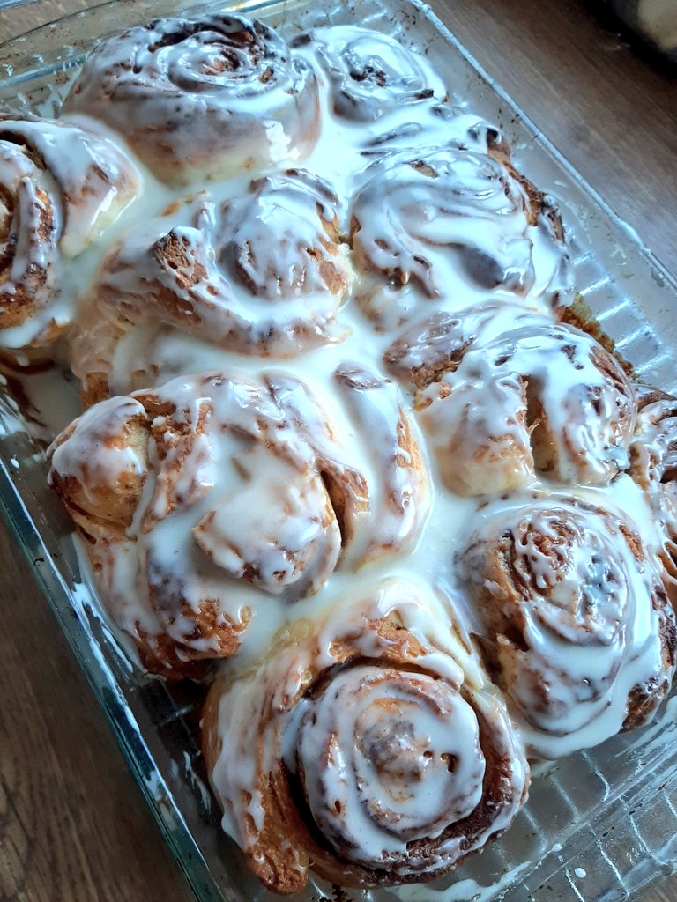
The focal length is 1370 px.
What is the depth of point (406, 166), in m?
0.460
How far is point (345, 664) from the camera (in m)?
0.379
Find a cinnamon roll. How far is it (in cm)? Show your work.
Pixel: (220, 509)
Endpoints: (71, 514), (426, 500)
Span in the image = sqrt((426 - 71)^2 + (514 - 500)^2) = 355 px
Actual span ≈ 10.0 cm
Distance from the camera = focal length * actual span / span in the image = 1370 * 10.0 / 355 = 38.6 cm
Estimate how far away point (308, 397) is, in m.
0.404
